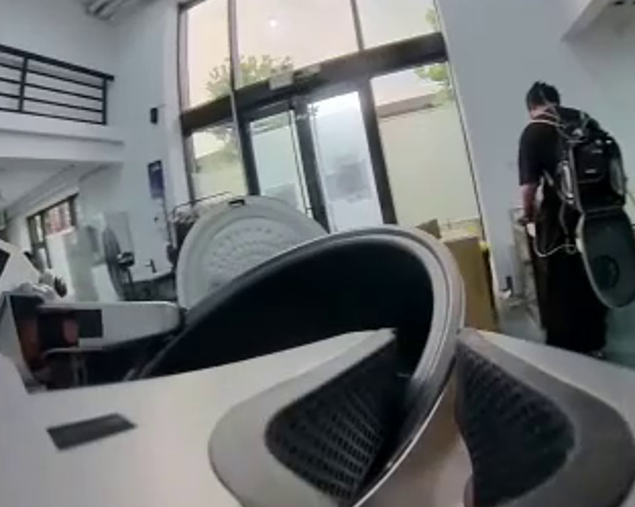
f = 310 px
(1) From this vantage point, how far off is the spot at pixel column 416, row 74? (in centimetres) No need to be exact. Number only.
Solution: 272
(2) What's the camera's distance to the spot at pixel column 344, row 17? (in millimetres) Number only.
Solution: 2872
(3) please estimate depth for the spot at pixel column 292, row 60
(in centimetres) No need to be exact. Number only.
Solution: 327
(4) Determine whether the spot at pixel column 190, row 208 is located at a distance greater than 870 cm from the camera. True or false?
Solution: false
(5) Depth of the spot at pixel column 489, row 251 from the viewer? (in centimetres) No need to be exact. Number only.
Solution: 255
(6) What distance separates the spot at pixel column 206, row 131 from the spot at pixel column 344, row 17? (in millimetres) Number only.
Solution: 2304
